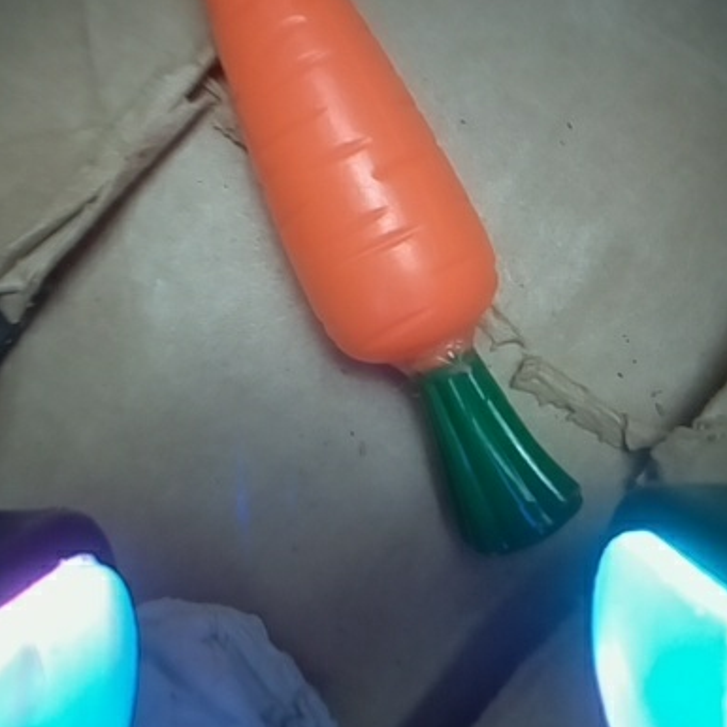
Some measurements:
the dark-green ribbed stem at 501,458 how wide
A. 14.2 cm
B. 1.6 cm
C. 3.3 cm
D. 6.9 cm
B
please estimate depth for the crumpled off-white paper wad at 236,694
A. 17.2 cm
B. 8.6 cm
B
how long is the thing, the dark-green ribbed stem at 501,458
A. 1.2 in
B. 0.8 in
A
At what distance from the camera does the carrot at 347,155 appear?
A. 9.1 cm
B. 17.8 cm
A
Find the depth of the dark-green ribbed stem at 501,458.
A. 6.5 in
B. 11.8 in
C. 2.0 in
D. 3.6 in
D
